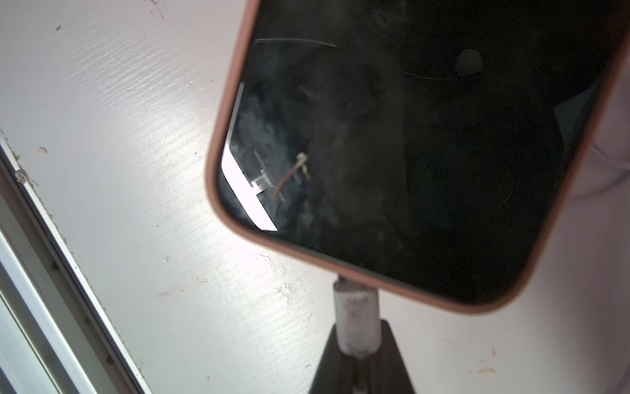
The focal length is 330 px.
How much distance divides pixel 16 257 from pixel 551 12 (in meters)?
0.27

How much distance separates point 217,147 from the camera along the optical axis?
0.07m

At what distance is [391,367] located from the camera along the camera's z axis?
0.255 feet

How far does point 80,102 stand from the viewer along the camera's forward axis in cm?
19.3

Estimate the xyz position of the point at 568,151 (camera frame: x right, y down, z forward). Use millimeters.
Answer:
(52, -8, 61)

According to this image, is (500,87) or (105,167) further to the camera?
(105,167)

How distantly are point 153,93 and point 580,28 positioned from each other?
19.5 centimetres

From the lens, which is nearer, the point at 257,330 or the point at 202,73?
the point at 202,73

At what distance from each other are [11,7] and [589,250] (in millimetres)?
352

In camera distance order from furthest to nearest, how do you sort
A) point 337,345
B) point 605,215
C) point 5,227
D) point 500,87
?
point 5,227 > point 605,215 > point 337,345 > point 500,87

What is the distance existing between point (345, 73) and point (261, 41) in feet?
0.06

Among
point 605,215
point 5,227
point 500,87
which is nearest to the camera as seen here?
point 500,87

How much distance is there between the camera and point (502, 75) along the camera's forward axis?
0.205 ft

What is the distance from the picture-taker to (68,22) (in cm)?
18.5

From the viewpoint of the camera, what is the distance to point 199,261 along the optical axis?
204 mm

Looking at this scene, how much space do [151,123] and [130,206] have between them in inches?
1.79

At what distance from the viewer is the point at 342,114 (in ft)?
0.23

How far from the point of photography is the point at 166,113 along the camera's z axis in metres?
0.19

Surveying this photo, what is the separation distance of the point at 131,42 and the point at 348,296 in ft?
0.59

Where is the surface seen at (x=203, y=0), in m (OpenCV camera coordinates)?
(-0.060, -0.101, 0.177)

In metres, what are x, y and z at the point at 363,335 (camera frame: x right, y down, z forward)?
(0.012, 0.030, 0.081)

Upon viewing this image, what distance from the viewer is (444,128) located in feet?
0.22

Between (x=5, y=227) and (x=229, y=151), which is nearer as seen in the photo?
(x=229, y=151)
